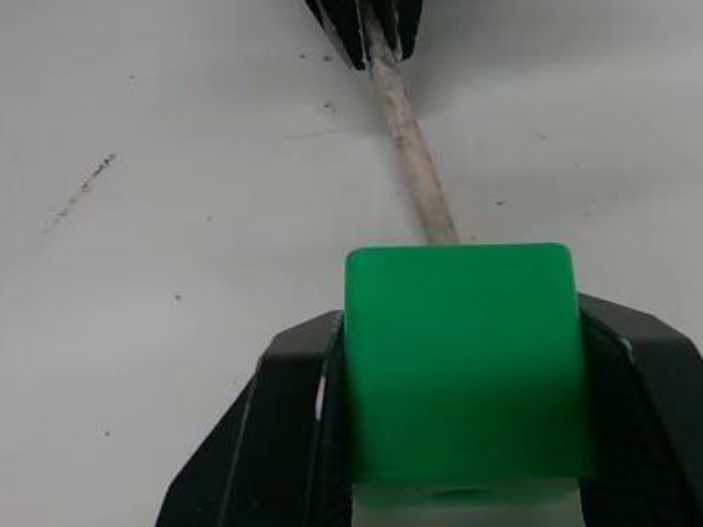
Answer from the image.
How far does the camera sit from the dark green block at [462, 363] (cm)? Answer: 7.9 cm
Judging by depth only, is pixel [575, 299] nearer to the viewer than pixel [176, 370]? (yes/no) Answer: Yes
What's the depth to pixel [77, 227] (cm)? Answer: 12.0 cm
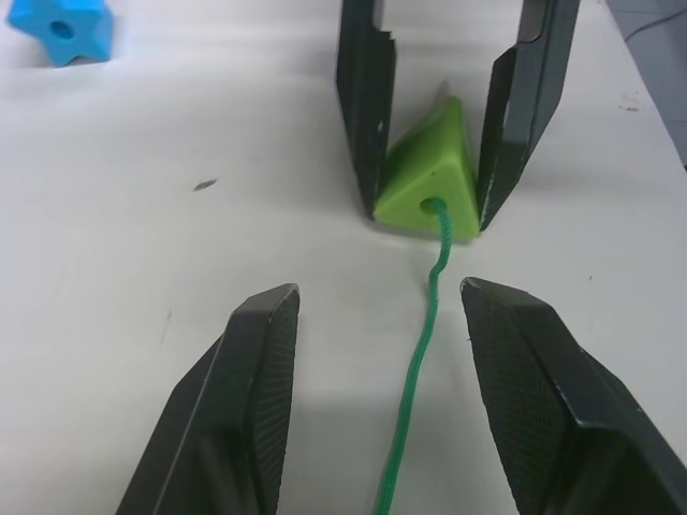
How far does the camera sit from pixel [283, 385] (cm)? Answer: 8.0 cm
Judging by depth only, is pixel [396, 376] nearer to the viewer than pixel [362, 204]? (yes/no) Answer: Yes
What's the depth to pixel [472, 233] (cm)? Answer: 12.2 cm
